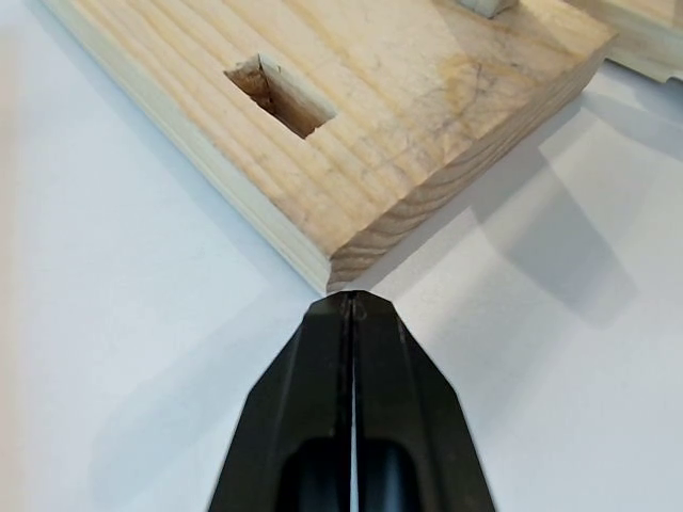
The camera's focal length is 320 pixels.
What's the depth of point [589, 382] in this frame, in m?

0.10m.

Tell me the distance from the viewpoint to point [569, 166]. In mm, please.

139mm.

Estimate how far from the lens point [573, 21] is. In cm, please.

13cm.

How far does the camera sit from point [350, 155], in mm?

93mm.

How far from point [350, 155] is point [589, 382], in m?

0.10m.

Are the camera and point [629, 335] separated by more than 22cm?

No.

